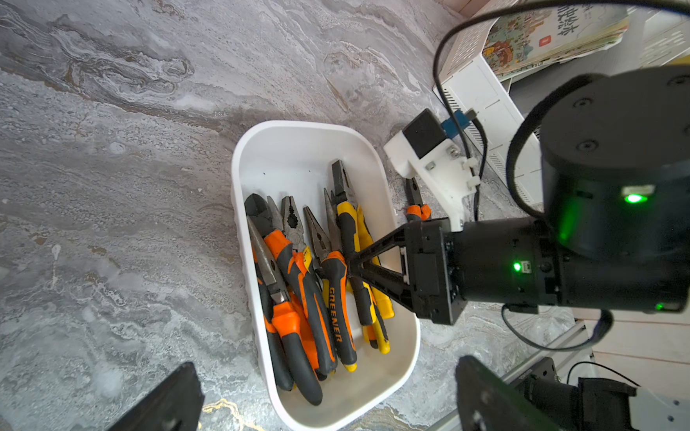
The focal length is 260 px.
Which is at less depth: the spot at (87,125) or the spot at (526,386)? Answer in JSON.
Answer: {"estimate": "spot at (87,125)"}
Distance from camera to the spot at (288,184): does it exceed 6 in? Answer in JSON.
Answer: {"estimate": true}
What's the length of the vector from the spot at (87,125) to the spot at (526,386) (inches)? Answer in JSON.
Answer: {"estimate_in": 26}
